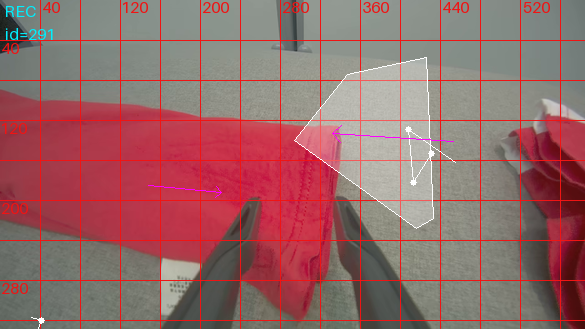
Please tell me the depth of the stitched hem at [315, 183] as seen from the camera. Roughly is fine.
13 centimeters
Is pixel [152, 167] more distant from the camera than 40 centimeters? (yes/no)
no
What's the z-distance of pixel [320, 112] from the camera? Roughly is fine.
20 centimeters
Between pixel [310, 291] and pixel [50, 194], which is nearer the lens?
pixel [310, 291]
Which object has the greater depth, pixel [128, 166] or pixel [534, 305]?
pixel [128, 166]
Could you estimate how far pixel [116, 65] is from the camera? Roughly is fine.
28 centimeters
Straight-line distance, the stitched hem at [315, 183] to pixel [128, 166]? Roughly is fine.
13 centimeters
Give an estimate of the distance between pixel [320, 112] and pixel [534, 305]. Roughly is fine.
19 centimeters
